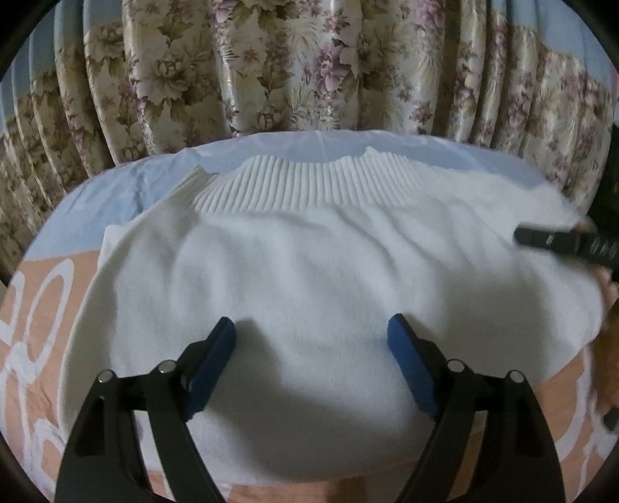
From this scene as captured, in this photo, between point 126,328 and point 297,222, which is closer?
point 126,328

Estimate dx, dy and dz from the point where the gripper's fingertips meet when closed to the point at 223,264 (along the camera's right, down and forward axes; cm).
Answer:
(-5.3, -2.8, 1.0)

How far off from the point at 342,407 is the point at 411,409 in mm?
31

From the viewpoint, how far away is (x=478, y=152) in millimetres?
319

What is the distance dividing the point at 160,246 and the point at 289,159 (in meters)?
0.188

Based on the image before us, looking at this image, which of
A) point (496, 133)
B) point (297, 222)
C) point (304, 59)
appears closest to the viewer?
point (297, 222)

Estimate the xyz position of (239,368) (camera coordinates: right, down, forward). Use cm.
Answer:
(-3.2, 5.2, 9.7)

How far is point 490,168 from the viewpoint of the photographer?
0.920ft

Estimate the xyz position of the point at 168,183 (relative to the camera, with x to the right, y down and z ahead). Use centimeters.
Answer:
(-18.1, -9.0, 25.7)

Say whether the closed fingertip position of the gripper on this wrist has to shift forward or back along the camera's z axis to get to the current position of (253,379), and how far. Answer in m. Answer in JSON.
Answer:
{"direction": "back", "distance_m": 0.037}

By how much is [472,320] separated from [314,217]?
0.129 metres

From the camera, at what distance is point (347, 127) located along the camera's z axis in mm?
476

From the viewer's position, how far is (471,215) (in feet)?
0.567

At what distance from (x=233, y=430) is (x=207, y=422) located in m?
0.013

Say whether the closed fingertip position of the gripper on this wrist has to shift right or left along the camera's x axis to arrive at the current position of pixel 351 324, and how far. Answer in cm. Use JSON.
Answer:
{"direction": "right", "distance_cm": 2.1}

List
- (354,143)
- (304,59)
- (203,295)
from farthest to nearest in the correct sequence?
(304,59)
(354,143)
(203,295)

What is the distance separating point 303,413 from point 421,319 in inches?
2.92

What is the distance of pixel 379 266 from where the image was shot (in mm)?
136

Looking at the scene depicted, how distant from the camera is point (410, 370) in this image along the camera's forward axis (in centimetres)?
8.1

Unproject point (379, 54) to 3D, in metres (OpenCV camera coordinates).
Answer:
(0.170, -0.488, 0.410)

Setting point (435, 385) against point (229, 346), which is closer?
point (435, 385)

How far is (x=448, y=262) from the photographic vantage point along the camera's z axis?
0.137 meters

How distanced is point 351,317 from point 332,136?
1.001 feet

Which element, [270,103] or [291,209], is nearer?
[291,209]

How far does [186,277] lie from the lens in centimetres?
13.1

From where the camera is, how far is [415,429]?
7.6cm

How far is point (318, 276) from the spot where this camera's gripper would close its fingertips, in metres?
0.023
